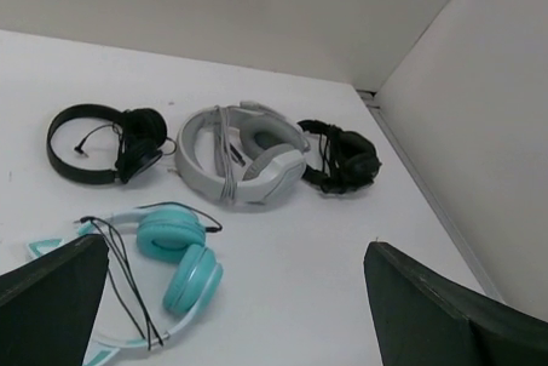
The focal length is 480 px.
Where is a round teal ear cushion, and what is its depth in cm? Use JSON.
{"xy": [168, 230], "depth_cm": 59.2}
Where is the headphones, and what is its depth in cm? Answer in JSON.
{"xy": [140, 127], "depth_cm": 71.7}
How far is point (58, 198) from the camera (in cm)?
63.4
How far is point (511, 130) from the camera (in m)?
0.945
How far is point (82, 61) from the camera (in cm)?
82.9
